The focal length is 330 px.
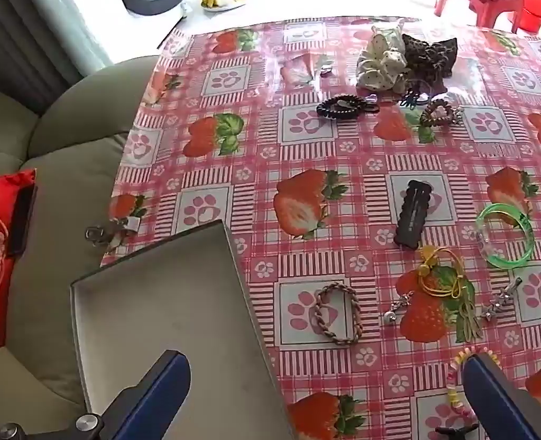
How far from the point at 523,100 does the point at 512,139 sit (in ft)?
0.379

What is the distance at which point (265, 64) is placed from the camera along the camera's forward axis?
504 mm

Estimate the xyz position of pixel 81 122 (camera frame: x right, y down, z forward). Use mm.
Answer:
(-463, -243, 671)

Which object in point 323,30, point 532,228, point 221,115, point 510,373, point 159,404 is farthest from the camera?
point 323,30

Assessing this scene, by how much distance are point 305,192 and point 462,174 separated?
0.639ft

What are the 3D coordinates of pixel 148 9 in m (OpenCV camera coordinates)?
(-0.682, -1.108, 1.374)

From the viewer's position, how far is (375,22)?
0.519m

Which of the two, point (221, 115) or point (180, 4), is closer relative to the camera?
point (221, 115)

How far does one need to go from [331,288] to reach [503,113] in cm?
37.0

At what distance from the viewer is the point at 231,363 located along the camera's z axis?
29.7cm

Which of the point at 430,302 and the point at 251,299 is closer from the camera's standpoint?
the point at 430,302

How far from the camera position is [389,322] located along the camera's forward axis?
0.948 feet

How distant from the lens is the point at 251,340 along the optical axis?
0.304 m

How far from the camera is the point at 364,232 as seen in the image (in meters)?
0.337

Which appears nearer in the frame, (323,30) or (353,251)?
(353,251)

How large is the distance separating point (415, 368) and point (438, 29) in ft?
1.942

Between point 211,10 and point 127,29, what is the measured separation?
72.6cm

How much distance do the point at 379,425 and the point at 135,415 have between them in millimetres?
257

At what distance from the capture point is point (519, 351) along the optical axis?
24.3cm

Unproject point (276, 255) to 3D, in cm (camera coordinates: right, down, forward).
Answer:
(0.7, 3.8, 34.5)

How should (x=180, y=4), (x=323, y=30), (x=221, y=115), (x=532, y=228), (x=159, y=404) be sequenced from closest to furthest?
(x=159, y=404) → (x=532, y=228) → (x=221, y=115) → (x=323, y=30) → (x=180, y=4)

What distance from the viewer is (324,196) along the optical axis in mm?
366

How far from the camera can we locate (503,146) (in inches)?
13.90
